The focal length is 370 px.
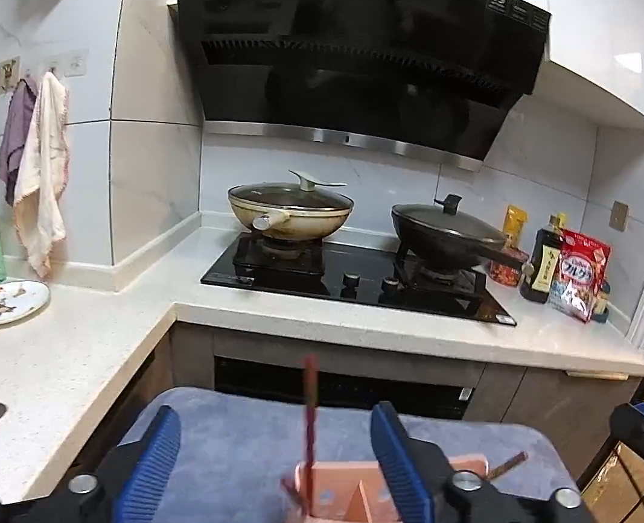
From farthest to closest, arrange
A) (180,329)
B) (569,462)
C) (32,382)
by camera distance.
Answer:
(569,462), (180,329), (32,382)

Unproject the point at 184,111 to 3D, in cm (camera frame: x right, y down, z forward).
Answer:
(-37.7, -44.4, 95.7)

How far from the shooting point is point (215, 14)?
2.379ft

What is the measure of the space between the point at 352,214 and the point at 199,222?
1.689 ft

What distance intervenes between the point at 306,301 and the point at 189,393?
12.90 inches

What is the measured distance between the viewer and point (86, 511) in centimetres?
5.4

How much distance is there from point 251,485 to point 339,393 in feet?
1.32

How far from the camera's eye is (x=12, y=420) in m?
0.31

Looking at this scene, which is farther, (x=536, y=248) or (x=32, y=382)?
(x=536, y=248)

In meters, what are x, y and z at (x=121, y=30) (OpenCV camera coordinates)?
(-0.358, -0.464, 0.536)

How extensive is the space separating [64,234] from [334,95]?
0.79 meters

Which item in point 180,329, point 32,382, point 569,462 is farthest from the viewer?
point 569,462

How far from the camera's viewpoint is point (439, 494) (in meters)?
0.07

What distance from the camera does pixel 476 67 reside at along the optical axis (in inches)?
30.66

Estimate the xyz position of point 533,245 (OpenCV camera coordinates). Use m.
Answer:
(0.807, -0.083, 1.255)

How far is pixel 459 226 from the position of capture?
86.2 centimetres

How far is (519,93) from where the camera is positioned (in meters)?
0.83

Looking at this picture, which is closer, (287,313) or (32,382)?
(32,382)

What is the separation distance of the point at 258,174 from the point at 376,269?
1.652 feet

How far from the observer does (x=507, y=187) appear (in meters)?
1.20

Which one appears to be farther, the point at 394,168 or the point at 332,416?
the point at 394,168

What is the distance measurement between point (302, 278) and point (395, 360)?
293mm

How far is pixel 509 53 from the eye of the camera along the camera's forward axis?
2.387ft
